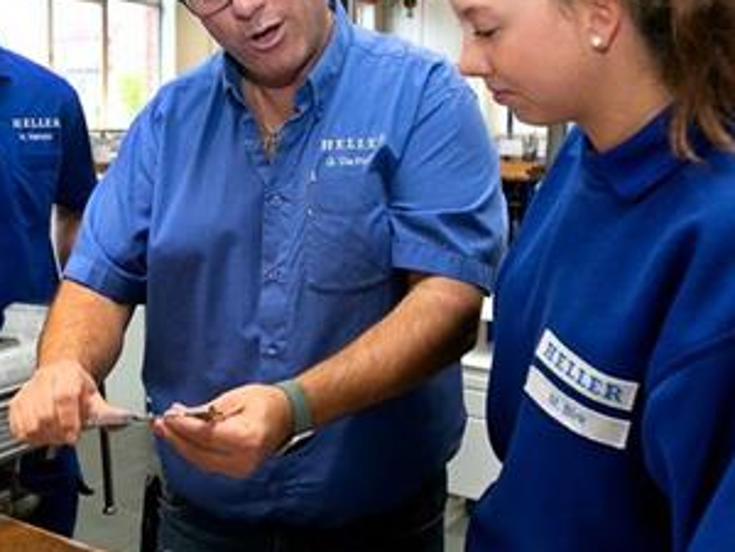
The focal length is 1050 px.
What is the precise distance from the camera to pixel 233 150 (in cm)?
134

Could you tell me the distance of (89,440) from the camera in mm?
3860

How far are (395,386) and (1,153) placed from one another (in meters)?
0.87

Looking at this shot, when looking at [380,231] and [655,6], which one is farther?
[380,231]

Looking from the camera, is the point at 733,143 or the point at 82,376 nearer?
the point at 733,143

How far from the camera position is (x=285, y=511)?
130 cm

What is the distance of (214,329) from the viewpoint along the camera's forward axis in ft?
4.38

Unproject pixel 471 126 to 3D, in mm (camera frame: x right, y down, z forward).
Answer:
(131, -189, 1352)

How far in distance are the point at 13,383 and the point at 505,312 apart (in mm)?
701

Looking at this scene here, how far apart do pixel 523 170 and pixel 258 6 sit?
650 cm

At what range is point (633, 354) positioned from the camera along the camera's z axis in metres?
0.79

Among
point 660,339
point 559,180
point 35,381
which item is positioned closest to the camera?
point 660,339

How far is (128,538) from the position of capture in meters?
2.97

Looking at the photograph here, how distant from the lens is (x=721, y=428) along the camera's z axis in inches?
27.9

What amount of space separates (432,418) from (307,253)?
0.91 feet

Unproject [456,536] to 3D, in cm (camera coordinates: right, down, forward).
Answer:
(27, 80, 318)

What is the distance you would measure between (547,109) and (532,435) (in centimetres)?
27

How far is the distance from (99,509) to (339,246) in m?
2.18

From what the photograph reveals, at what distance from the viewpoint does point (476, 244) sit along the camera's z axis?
1276 mm

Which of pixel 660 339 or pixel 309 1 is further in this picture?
pixel 309 1

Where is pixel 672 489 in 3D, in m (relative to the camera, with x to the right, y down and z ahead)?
(0.21, 0.15, 0.73)

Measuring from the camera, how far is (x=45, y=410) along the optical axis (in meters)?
1.15

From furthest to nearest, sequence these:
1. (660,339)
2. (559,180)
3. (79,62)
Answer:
(79,62) > (559,180) > (660,339)
